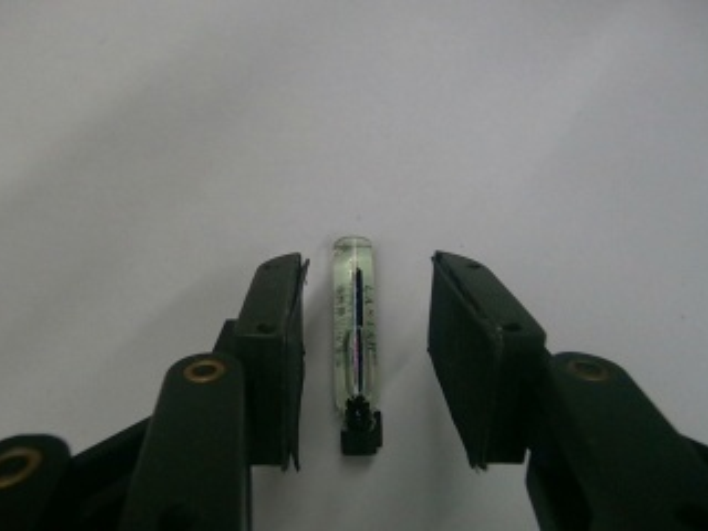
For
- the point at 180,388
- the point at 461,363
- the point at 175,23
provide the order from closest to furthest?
1. the point at 180,388
2. the point at 461,363
3. the point at 175,23

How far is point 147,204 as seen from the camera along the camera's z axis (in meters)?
0.127

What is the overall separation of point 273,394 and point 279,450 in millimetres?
10

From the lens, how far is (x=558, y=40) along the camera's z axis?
163 millimetres

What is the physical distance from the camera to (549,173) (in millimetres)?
143

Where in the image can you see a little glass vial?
(357,332)

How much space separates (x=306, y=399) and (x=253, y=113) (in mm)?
84

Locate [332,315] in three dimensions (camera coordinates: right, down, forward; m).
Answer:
(-0.005, 0.013, 0.121)

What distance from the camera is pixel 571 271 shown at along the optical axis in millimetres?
133

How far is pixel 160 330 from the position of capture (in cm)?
11.5

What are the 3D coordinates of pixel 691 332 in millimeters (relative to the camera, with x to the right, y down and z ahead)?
(87, 18, 131)

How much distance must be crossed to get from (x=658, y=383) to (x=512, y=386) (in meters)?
0.073

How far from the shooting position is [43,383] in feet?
0.352

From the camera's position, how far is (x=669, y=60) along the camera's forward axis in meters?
0.164

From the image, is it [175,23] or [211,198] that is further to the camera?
[175,23]

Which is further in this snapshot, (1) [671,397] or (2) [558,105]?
(2) [558,105]

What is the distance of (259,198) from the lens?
0.131 m

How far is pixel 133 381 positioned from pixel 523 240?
0.352ft
